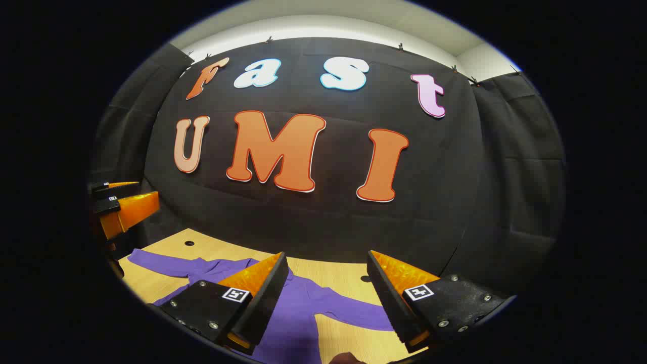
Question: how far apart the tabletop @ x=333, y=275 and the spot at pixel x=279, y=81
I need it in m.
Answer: 0.866 m

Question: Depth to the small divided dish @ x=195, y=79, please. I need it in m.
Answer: no small divided dish in this image

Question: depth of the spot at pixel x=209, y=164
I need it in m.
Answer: 0.527 m

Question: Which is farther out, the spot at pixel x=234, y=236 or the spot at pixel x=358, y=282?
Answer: the spot at pixel x=234, y=236

